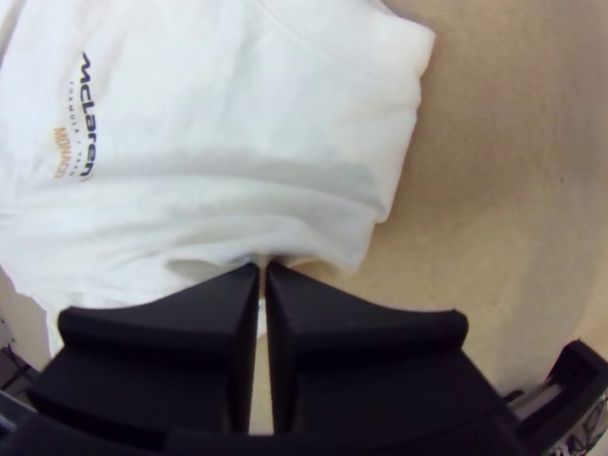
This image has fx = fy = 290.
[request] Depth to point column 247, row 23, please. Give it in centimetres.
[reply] around 9 centimetres
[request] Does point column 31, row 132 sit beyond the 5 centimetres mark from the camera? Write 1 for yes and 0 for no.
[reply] 1
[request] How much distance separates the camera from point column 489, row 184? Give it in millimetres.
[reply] around 118 millimetres
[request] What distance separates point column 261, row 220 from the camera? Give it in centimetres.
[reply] around 12 centimetres
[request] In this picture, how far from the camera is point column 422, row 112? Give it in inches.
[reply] around 4 inches
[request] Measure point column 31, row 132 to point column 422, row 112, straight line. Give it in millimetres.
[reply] around 219 millimetres
